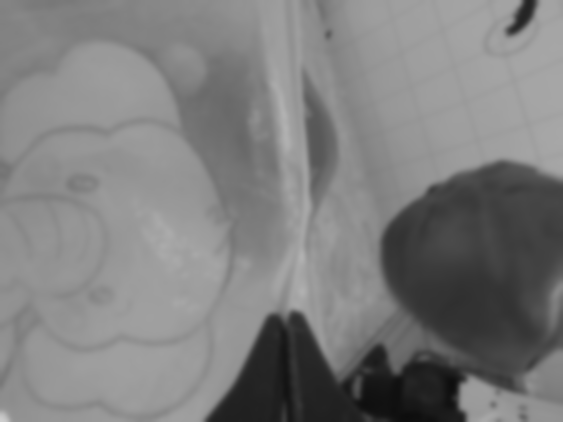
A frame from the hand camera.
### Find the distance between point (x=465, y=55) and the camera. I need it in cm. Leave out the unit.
64

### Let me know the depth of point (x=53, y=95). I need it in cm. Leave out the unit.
28

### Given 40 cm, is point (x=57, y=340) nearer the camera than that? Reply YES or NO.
YES

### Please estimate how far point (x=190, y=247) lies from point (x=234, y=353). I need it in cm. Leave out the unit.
12

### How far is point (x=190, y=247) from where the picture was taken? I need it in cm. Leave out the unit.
32

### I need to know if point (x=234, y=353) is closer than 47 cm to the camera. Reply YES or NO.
YES

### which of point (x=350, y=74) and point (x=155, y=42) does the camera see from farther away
point (x=350, y=74)

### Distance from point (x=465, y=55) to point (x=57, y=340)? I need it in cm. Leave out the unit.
75

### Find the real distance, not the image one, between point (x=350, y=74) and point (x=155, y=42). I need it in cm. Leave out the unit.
54

